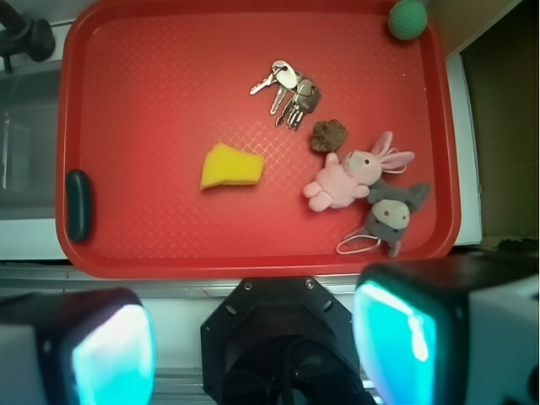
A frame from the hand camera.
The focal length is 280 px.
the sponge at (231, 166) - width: 3.6cm.
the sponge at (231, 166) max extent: 5.7cm.
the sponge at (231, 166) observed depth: 26.6cm.
